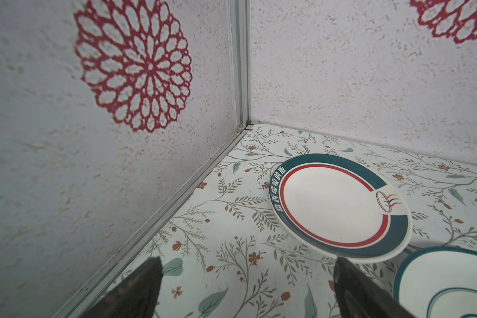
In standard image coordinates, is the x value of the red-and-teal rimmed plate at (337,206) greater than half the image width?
Yes.
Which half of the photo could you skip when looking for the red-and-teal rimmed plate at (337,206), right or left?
Left.
